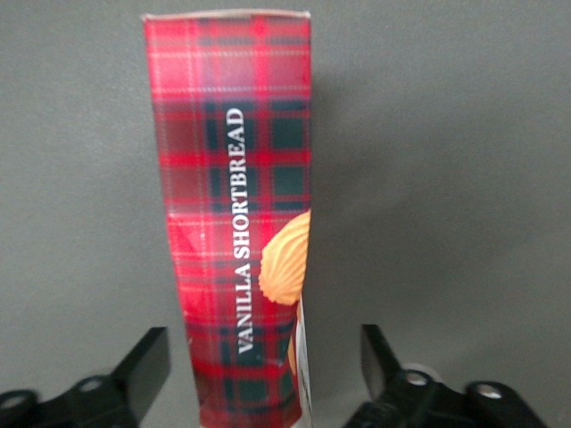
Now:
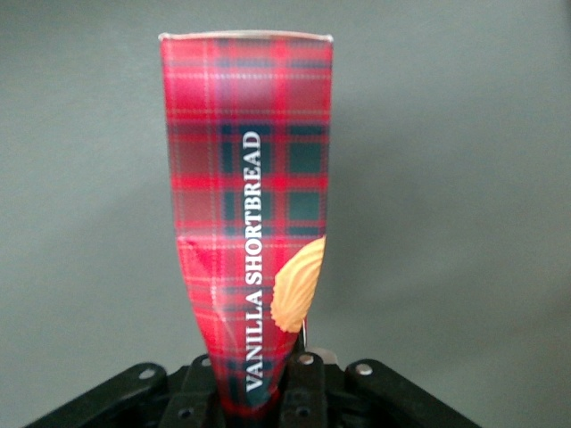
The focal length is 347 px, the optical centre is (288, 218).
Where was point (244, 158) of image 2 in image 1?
moved
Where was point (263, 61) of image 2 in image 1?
moved
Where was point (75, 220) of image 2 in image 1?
out of view
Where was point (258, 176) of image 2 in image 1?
moved
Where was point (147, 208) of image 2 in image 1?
[60, 233]
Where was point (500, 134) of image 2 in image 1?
out of view
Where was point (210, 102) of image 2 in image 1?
moved
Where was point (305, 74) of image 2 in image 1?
moved
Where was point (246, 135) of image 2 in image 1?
moved
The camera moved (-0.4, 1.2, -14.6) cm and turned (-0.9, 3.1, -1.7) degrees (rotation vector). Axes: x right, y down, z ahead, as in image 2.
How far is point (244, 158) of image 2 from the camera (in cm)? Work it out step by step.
In image 1: it moved, so can't triangulate
Estimated depth: about 8.9 cm
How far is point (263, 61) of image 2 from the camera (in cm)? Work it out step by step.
In image 1: it moved, so can't triangulate
Estimated depth: about 8.3 cm
